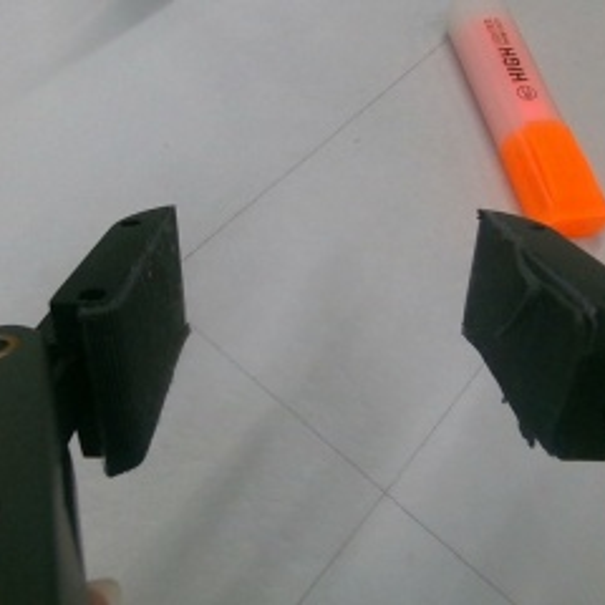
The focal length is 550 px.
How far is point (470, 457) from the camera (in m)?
0.145
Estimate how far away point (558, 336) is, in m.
0.081
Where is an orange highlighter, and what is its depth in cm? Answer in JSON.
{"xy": [543, 160], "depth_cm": 17.8}
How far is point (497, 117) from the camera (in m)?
0.196
